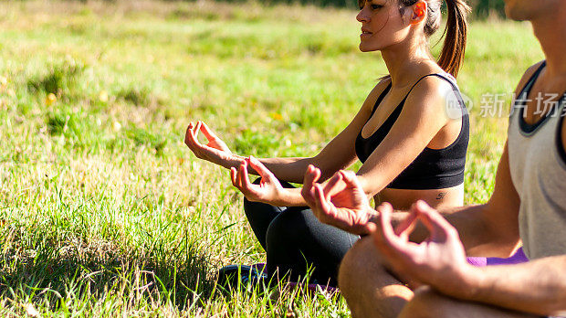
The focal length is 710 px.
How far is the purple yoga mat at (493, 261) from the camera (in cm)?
277.7
